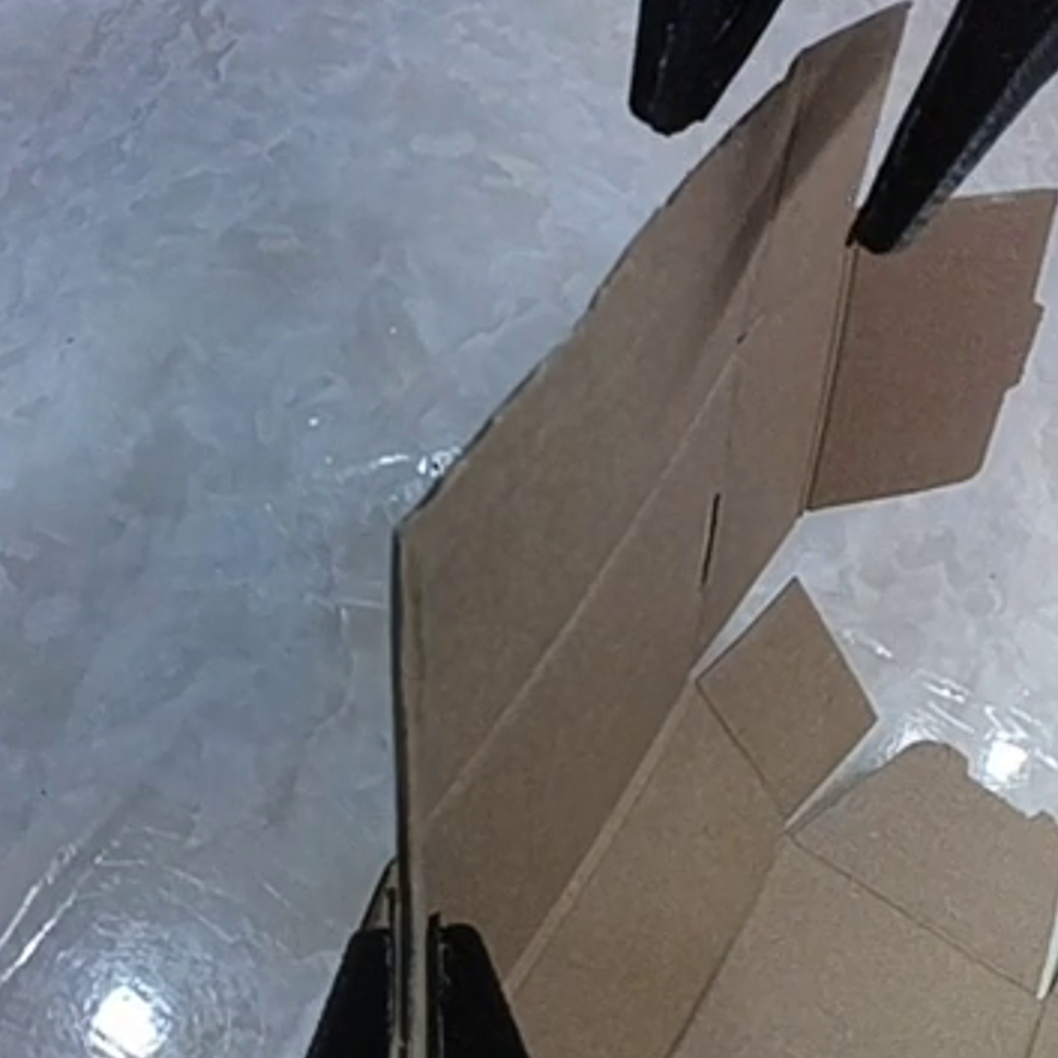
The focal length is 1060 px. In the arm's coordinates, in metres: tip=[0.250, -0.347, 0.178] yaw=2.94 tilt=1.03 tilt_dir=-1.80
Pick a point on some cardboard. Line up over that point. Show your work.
Cardboard: at (759, 963)
Where the gripper would land: (381, 1022)
Offset right in the picture ~ 0.097 m
Offset up in the picture ~ 0.009 m
Picture right, in the arm's axes = (cos(yaw), sin(yaw)) = (cos(2.94), sin(2.94)) = (-0.980, 0.200)
Picture up, in the arm's axes = (-sin(yaw), cos(yaw)) = (-0.200, -0.980)
Move = offset right * picture right + offset up * picture up = 0.097 * (-0.980, 0.200) + 0.009 * (-0.200, -0.980) = (-0.097, 0.011) m
New position = tip + move = (0.250, -0.347) + (-0.097, 0.011) = (0.153, -0.336) m
Length of the move = sqrt((-0.097)**2 + 0.011**2) = 0.098 m
Lined up before moving (within 0.02 m)? 0.098 >= 0.02, so no
